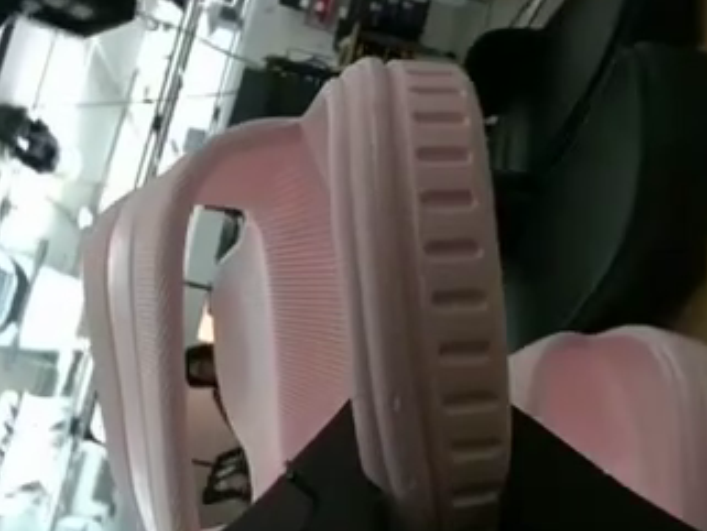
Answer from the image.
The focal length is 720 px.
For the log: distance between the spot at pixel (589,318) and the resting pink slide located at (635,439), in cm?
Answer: 5.6 cm
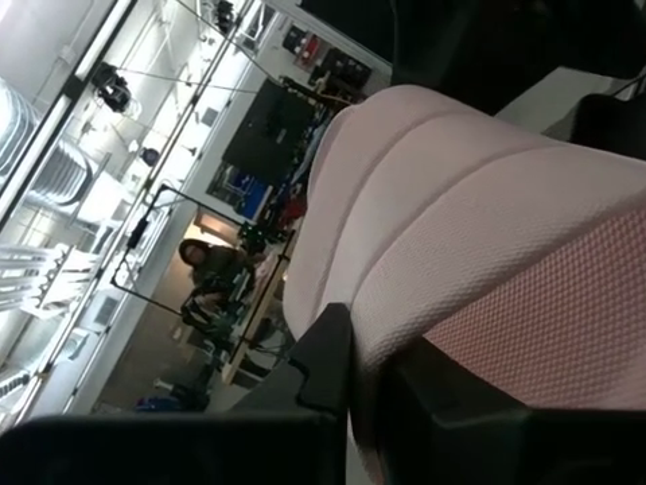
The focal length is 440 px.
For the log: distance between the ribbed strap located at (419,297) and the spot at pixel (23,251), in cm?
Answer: 448.8 cm
